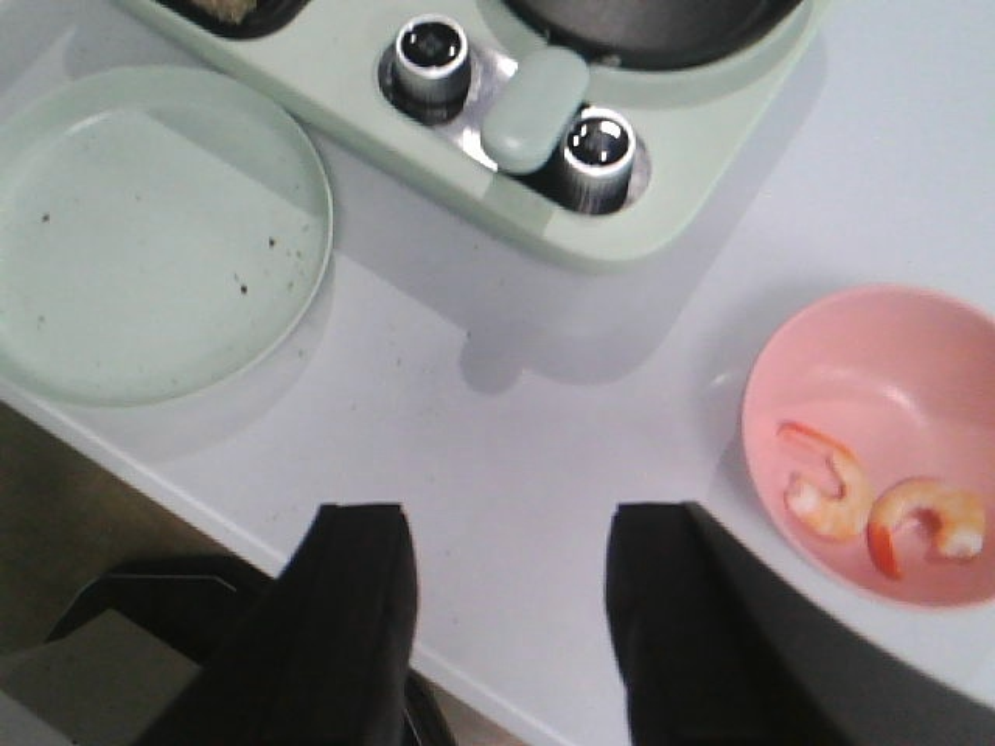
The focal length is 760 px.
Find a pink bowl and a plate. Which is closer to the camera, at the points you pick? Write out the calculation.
Pink bowl: at (882, 366), depth ≈ 34.9 cm
Plate: at (167, 195), depth ≈ 38.5 cm
Compare the depths: 34.9 < 38.5
Closer to the camera: pink bowl
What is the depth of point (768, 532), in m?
0.345
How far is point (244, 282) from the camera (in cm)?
37.2
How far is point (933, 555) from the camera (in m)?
0.325
